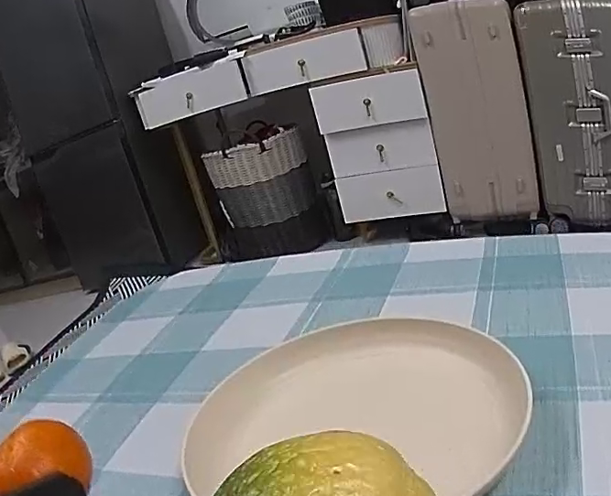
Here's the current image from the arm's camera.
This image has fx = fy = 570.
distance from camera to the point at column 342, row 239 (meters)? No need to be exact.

About 2.2 m.

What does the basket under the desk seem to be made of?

Woven fiber, like wicker or rope

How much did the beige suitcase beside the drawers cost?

The photo can't show what the suitcase cost.

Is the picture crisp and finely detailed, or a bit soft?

A bit soft

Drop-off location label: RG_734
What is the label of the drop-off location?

RG_734

